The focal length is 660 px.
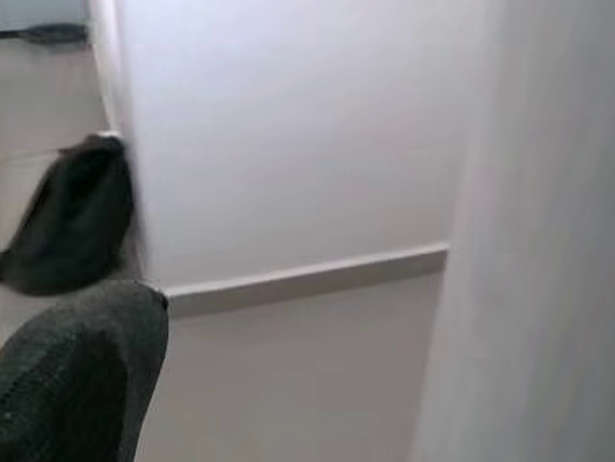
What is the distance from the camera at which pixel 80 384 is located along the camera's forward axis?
0.07m

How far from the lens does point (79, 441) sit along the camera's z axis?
0.234ft

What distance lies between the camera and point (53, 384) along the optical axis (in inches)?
2.75

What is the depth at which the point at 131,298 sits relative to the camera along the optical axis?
9.2cm
